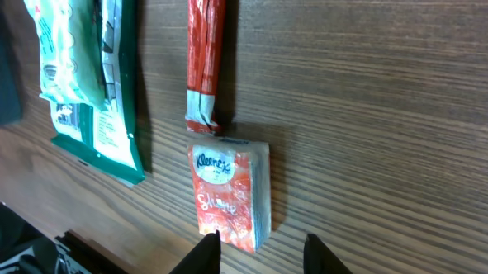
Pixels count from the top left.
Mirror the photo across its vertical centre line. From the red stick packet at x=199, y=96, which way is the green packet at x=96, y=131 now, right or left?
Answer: right
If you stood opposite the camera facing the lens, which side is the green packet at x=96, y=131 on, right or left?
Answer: right
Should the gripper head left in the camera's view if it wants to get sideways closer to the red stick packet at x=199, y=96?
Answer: yes
